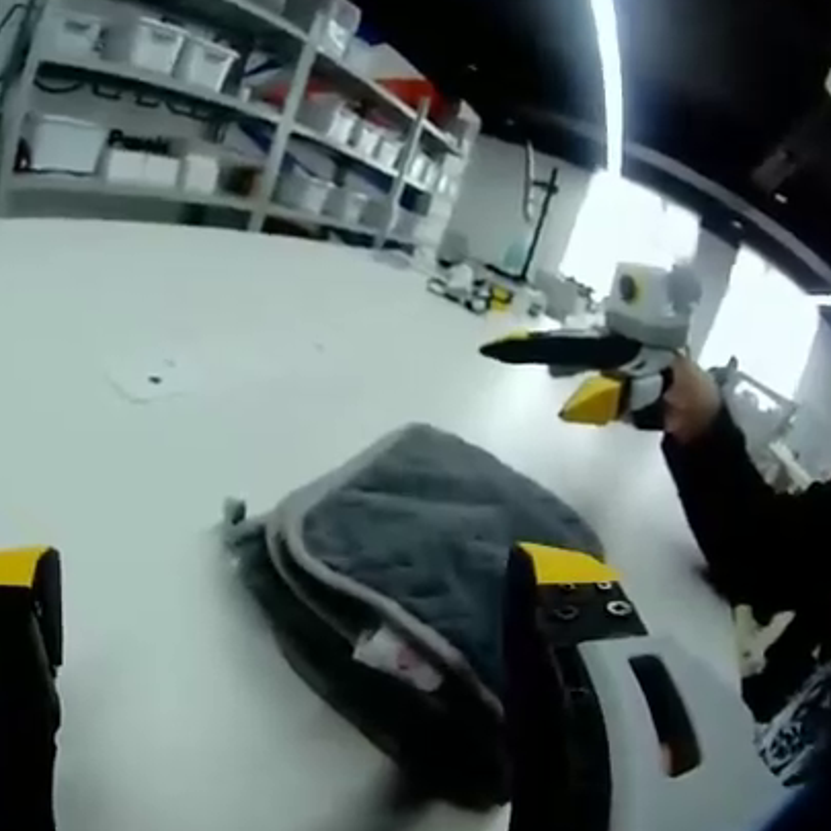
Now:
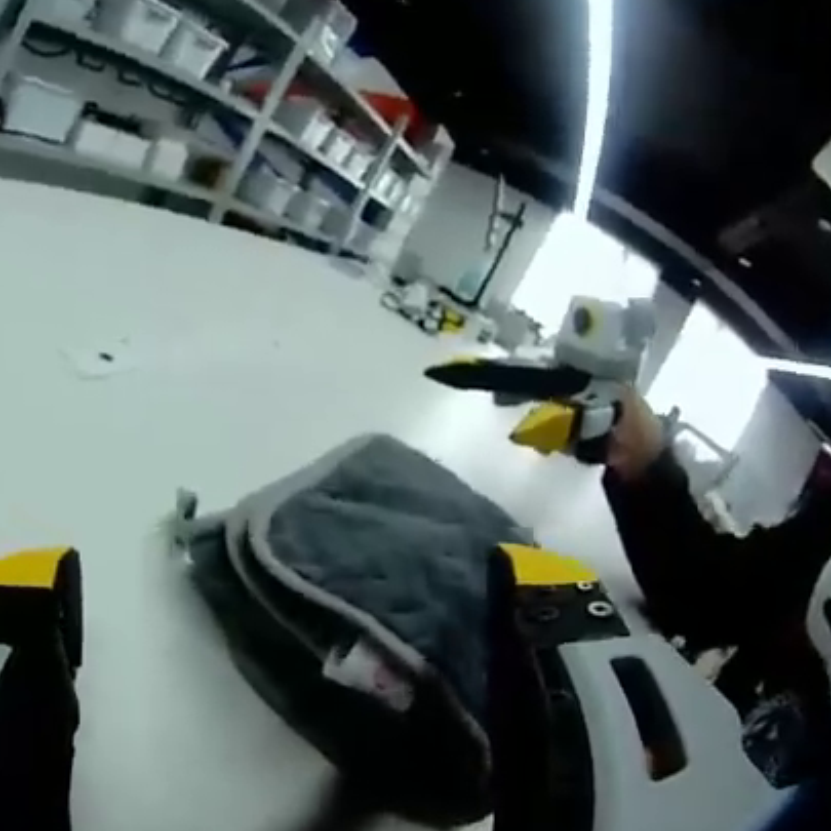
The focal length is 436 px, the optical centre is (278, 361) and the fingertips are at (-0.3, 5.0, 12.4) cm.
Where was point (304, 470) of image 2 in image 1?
[340, 468]
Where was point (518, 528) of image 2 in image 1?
[561, 505]
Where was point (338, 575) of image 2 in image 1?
[364, 565]
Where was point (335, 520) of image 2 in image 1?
[367, 513]
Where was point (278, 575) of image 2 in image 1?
[308, 568]
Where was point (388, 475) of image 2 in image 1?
[424, 464]
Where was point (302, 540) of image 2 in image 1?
[335, 534]
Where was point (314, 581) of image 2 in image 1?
[343, 572]
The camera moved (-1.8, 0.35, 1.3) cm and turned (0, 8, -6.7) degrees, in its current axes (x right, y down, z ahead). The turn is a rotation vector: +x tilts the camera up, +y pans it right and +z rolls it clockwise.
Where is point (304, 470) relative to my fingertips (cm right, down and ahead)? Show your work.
Match in image 1: (340, 468)
Lens distortion: small
Corrected for the turn = (340, 468) rotated by (0, -8, 6.7) degrees = (266, 470)
Shift in x = 266 - 304 = -38 px
Pixels from centre = 266 - 278 = -12 px
Depth = (focal length * move right - pixels from centre * move ahead) / shift = (436 * (-1.8) - (-12) * 1.3) / (-38) = (-784.8 - (-15.6)) / (-38) = -769.2 / (-38) = 20.2 cm
Right of the camera: about 1.2 cm
Down from the camera: about 5.2 cm
From the fingertips = (right, down, depth) - fingertips = (1.2, 5.2, 20.2) - (-0.3, 5.0, 12.4) = (1.5, 0.2, 7.8) cm
Between the fingers? no
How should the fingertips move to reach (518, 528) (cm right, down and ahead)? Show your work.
Match in image 1: (561, 505)
Lens distortion: too large to triangulate
Depth: about 23.4 cm
Right of the camera: about 15.3 cm
Down from the camera: about 10.7 cm
From the fingertips = (right, down, depth) - fingertips = (15.3, 10.7, 23.4) - (-0.3, 5.0, 12.4) = (15.6, 5.7, 11.0) cm
Between the fingers? no
